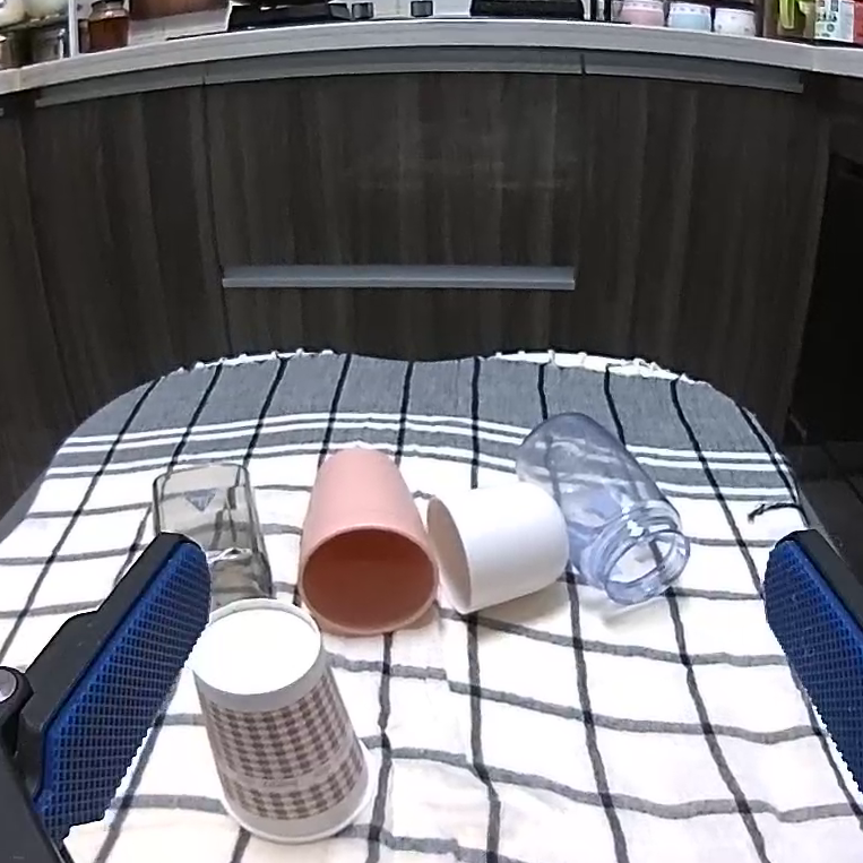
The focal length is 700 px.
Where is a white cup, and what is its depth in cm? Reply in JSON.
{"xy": [498, 542], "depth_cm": 35.3}
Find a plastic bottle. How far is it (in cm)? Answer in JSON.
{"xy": [630, 546], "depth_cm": 35.3}
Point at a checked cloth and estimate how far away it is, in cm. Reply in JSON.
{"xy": [618, 822], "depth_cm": 24.3}
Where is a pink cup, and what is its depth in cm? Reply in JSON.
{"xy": [365, 557], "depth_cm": 37.6}
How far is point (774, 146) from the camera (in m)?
1.012
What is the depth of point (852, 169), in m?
0.909
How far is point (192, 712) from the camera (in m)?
0.291
